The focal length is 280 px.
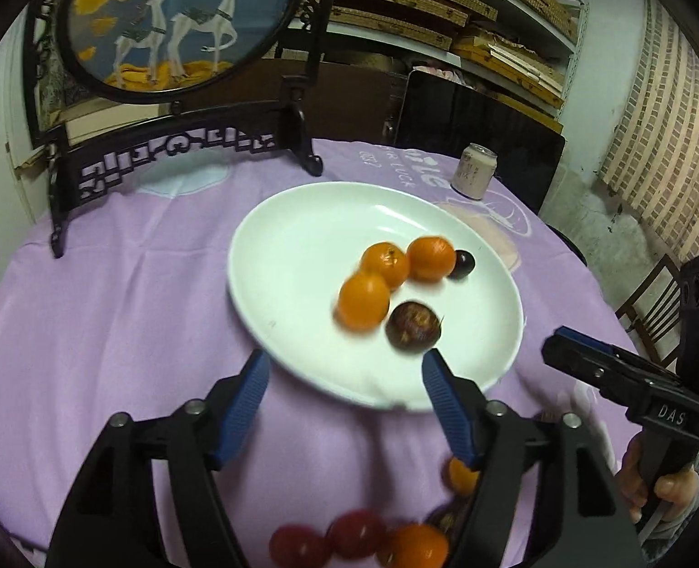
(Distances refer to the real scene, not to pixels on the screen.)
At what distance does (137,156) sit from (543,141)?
152.5 cm

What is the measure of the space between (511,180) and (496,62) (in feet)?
1.91

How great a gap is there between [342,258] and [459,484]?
20.9cm

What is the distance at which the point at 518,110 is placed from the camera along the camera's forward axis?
2.908ft

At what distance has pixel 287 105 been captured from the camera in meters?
0.34

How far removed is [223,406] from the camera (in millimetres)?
74

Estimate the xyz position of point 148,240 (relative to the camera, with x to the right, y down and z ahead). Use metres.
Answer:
(-0.203, -0.043, 0.228)

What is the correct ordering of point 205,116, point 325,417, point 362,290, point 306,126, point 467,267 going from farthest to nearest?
point 306,126, point 205,116, point 467,267, point 362,290, point 325,417

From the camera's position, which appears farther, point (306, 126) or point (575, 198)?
point (575, 198)

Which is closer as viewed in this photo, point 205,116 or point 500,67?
point 205,116

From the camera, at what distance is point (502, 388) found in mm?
196

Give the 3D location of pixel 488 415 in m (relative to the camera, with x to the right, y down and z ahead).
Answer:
(0.042, 0.039, 0.070)

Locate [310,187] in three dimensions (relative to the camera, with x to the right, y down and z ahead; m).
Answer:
(-0.041, -0.101, 0.280)

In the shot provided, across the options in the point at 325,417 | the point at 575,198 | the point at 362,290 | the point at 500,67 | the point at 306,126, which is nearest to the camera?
the point at 325,417

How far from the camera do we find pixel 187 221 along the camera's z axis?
260 mm

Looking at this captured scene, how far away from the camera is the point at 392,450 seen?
151 mm

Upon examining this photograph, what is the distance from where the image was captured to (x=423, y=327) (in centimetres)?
19.0

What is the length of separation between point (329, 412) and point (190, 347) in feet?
0.34

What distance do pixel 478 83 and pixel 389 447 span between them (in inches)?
57.55

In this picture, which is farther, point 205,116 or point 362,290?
point 205,116

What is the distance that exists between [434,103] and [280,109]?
79.4cm

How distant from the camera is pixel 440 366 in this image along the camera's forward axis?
0.328 ft

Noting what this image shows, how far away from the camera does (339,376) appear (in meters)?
0.17
